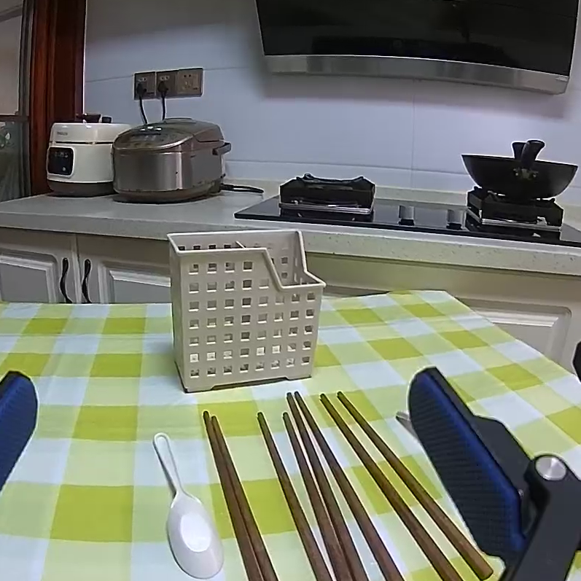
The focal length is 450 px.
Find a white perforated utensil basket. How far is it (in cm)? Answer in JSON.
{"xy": [247, 299], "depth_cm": 43.1}
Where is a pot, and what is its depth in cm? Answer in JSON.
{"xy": [518, 178], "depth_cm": 80.5}
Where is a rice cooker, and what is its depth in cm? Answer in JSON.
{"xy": [81, 145], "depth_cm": 124.8}
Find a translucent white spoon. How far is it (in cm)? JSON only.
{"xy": [195, 540], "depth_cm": 23.6}
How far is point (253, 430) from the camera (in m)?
0.378
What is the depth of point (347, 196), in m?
0.989
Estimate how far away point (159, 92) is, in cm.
147.5
